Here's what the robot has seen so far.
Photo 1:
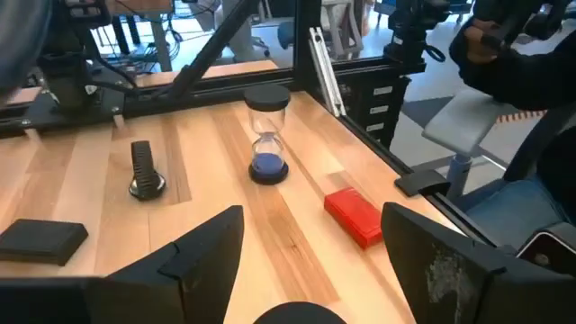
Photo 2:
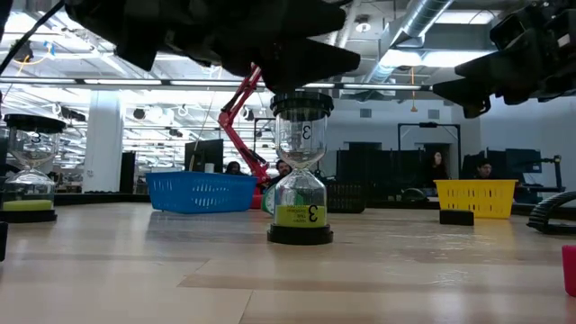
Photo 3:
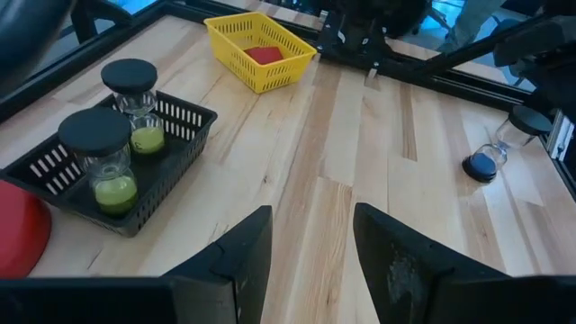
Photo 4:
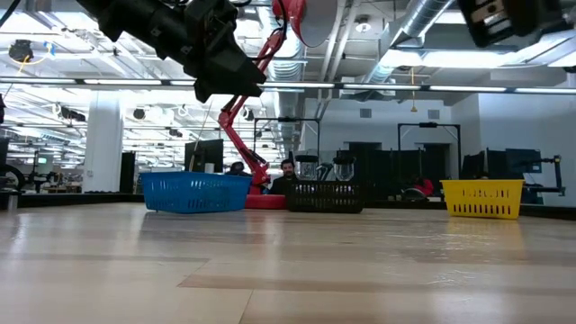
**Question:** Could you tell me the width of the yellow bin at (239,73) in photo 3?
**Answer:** 0.174 meters.

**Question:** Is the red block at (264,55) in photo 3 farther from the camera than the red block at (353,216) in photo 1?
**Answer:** Yes.

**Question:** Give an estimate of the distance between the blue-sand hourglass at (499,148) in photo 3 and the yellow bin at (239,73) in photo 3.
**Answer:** 0.377 meters.

